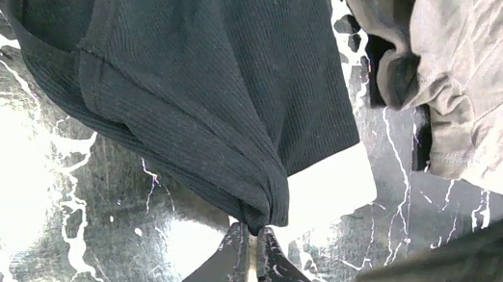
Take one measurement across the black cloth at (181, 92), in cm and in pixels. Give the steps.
Actual span ≈ 14.6 cm
Opposite edges: (45, 92), (346, 92)
Apparent span = 346 - 45 = 301 px
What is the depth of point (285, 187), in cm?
16.2
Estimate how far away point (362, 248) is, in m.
0.255
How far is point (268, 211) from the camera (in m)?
0.157
